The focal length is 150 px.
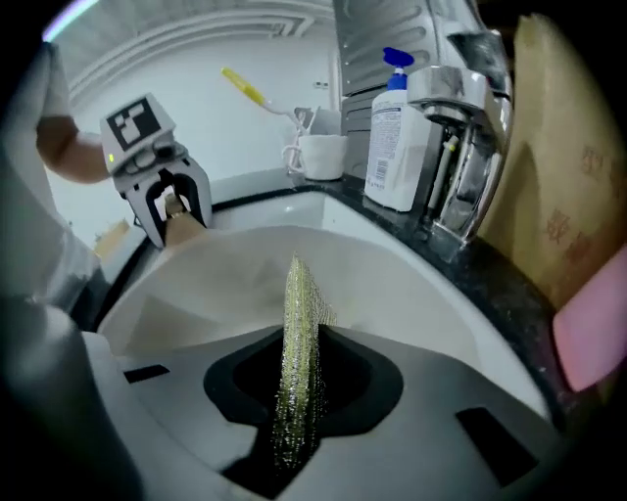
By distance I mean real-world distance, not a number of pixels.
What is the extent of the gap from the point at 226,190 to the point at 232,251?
0.203 meters

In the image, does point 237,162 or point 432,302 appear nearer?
point 432,302

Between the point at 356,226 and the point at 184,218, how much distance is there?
24.2 cm

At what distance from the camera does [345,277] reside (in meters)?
0.175

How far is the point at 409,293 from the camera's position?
0.124m

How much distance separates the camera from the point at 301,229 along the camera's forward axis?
181 millimetres

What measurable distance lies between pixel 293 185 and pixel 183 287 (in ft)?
0.792

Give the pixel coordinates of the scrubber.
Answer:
(297, 342)

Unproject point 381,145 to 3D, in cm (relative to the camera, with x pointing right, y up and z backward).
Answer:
(8.8, 13.2, -15.1)

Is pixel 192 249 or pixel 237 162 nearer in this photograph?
pixel 192 249

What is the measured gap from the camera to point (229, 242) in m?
0.160

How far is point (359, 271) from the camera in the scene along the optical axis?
0.551 ft

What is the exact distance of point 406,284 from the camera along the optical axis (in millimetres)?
130

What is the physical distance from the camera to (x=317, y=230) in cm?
17.9

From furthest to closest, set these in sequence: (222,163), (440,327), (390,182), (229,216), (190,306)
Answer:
(222,163) → (229,216) → (390,182) → (190,306) → (440,327)

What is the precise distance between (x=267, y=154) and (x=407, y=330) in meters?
0.559

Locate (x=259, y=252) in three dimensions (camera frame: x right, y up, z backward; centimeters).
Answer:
(-6.3, -0.3, -17.4)

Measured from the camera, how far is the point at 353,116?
511mm
